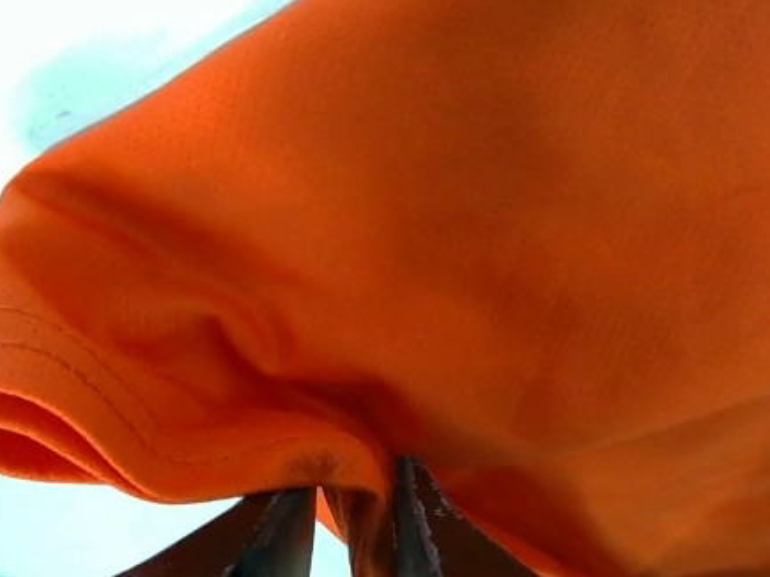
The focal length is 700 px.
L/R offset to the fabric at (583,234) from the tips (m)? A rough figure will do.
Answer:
right by 0.04 m
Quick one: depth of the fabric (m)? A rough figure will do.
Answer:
0.13 m
